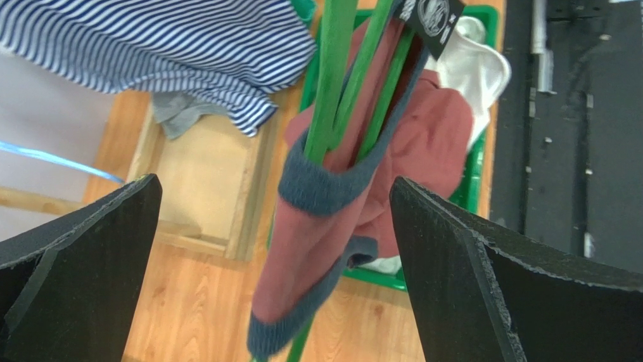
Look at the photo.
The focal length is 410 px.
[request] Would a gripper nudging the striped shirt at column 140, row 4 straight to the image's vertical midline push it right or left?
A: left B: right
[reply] B
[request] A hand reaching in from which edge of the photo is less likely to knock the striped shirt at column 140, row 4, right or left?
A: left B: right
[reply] B
